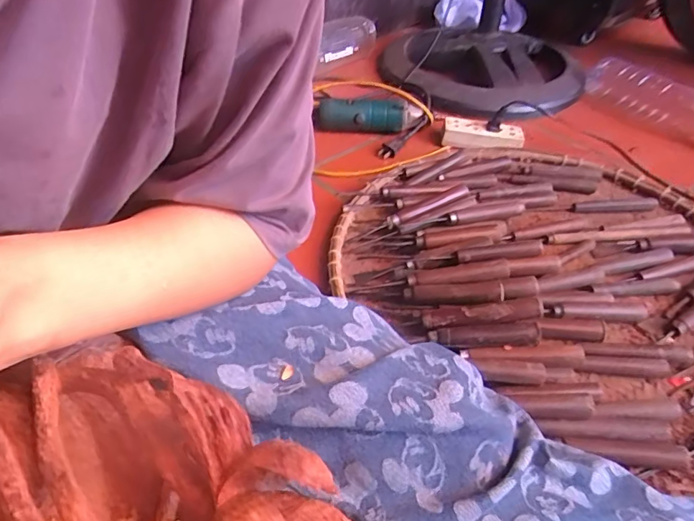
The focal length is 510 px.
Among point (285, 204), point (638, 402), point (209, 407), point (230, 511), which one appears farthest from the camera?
point (638, 402)

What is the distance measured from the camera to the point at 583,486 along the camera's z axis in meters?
0.34

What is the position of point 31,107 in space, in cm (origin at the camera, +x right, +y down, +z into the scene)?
(-11.9, -5.8, 18.4)

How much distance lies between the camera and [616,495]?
34.0 cm

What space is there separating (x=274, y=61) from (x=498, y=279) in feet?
1.31

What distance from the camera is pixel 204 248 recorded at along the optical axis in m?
0.29

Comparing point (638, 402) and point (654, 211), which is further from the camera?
point (654, 211)

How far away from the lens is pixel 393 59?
3.335ft

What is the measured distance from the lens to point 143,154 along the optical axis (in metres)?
0.24

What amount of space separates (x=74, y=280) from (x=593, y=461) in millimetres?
341

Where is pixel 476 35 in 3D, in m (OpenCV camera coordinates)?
(0.239, -0.418, 0.963)

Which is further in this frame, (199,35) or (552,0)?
(552,0)

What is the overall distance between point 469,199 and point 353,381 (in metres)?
0.41

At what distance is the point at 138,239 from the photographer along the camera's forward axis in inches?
9.84

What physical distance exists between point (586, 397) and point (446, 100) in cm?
58.7

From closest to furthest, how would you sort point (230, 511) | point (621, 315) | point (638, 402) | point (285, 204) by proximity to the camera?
point (230, 511)
point (285, 204)
point (638, 402)
point (621, 315)

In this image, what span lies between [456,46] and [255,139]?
814 mm

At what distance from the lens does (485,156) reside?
2.573 feet

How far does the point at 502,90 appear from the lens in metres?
0.89

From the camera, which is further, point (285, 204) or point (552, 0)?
point (552, 0)

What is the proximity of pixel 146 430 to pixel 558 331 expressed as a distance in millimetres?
466

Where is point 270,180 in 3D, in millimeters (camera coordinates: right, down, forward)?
(-46, -48, 300)

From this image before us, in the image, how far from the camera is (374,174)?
726mm
